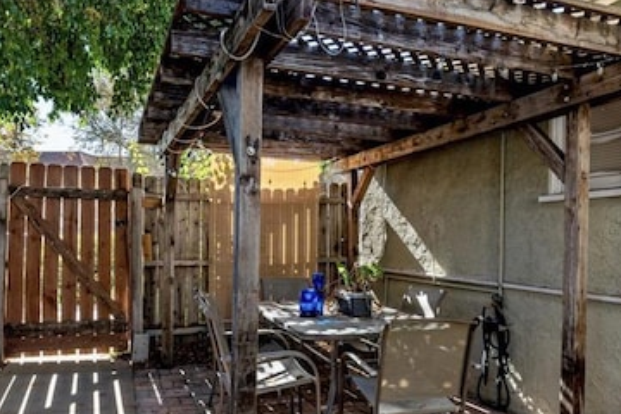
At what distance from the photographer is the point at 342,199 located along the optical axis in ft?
22.0

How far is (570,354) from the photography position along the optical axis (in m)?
3.01

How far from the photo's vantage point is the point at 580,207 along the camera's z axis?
3017 millimetres

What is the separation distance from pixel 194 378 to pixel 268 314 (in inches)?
49.3

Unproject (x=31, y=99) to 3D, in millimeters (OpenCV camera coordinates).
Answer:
(-2315, -879, 4267)

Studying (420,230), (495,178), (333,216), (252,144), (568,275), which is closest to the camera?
(252,144)

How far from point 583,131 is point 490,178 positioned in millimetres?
1288

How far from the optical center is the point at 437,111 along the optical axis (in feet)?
12.9

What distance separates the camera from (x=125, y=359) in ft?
17.5

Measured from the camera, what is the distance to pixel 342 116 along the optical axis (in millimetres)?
4311

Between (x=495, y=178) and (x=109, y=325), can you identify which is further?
(x=109, y=325)

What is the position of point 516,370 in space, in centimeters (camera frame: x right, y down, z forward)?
(163, 130, 384)

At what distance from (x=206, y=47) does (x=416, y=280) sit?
3.41 m

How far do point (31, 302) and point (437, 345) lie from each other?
436 centimetres

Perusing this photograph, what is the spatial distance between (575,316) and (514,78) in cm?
158

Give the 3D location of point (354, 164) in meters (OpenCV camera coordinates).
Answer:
(0.54, -0.49, 6.14)

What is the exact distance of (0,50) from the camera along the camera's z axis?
3566 mm

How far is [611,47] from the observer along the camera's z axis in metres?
2.66

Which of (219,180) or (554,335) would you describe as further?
(219,180)

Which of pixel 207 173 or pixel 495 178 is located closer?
pixel 495 178

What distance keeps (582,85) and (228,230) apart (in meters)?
4.10

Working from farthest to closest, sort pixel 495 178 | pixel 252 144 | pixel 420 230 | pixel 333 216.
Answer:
1. pixel 333 216
2. pixel 420 230
3. pixel 495 178
4. pixel 252 144

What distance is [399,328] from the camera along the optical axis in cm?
262
